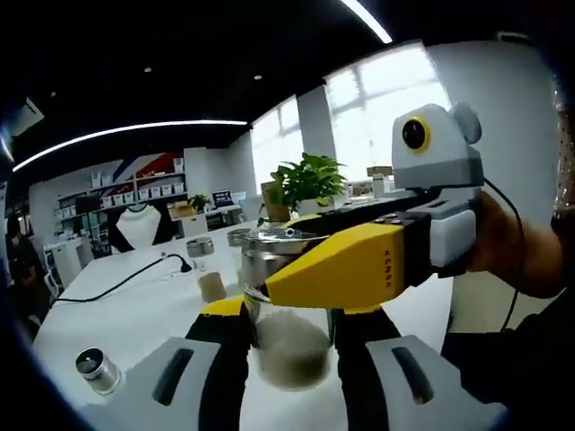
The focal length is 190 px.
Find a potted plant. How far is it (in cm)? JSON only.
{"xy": [310, 181], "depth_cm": 90.2}
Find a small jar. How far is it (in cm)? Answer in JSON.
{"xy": [200, 247], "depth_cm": 31.4}
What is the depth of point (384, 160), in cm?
214.3
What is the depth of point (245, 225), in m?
1.186
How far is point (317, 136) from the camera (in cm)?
282.4
